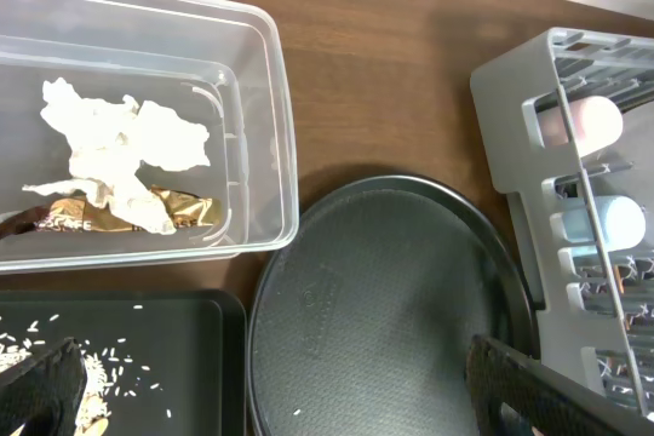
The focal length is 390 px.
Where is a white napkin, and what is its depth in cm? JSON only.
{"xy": [121, 150], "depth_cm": 31.3}
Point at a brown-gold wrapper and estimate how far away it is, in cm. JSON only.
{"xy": [85, 221], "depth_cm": 29.5}
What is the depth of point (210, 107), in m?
0.384
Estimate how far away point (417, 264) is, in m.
0.439
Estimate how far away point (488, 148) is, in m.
0.509
